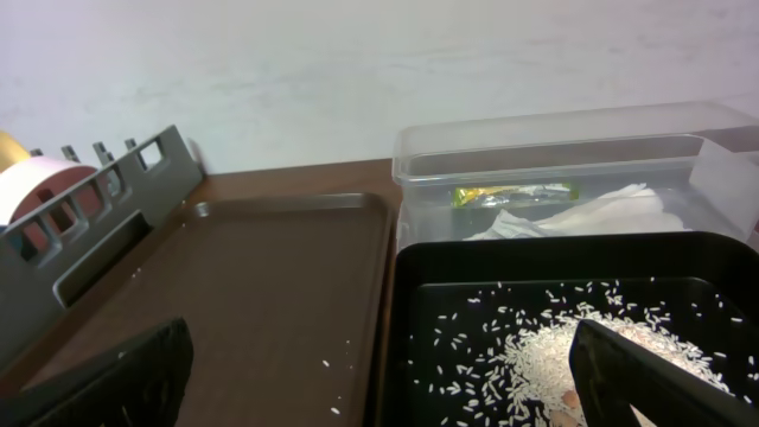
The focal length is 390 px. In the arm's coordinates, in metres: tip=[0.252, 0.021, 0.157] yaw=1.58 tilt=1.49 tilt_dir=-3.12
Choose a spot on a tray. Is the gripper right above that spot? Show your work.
Tray: pixel (259, 267)
Spot straight below the gripper: below the image
Error right in the image ≈ -0.153 m
Error up in the image ≈ 0.263 m
Image right, in the arm's axes = (cos(yaw), sin(yaw)) = (cos(1.58), sin(1.58)) = (-0.009, 1.000)
Image up, in the arm's axes = (-sin(yaw), cos(yaw)) = (-1.000, -0.009)
Move = error right × image right + error up × image up = -0.153 × (-0.009, 1.000) + 0.263 × (-1.000, -0.009) = (-0.262, -0.155) m
Target = tip + move = (0.252, 0.021) + (-0.262, -0.155) = (-0.010, -0.134) m
Length of the move = √((-0.262)² + (-0.155)²) = 0.304 m
Lined up (within 0.02 m)? 0.304 ≥ 0.02, so no
